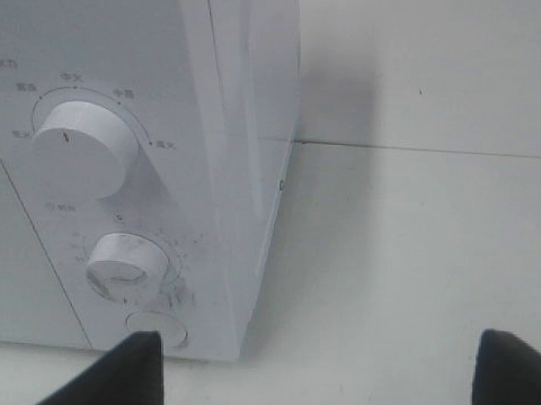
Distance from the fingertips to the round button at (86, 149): 145 mm.
